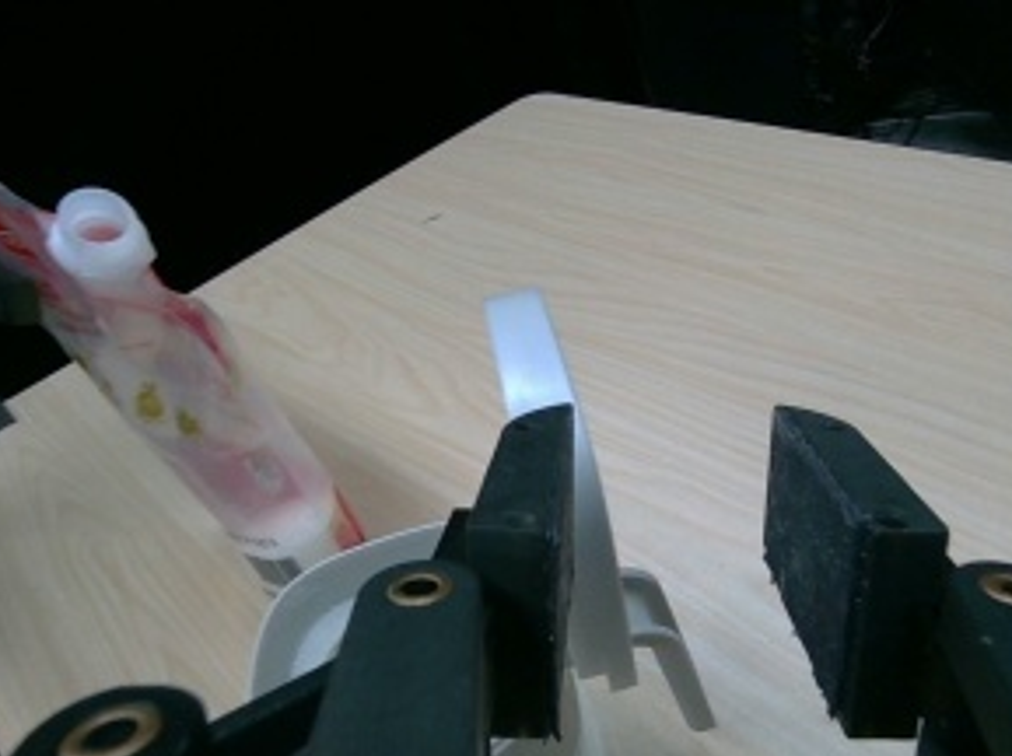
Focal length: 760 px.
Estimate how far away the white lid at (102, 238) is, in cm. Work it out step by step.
Actual span ≈ 2.3 cm
Edges: (91, 283), (114, 195)
Apparent span = √((114 − 91)² + (283 − 195)²) = 91 px
Depth = focal length × actual span / apparent span = 760 × 2.3 / 91 = 19.2 cm
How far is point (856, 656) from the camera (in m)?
0.077
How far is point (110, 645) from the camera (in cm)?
34.3
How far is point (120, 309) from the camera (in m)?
0.208
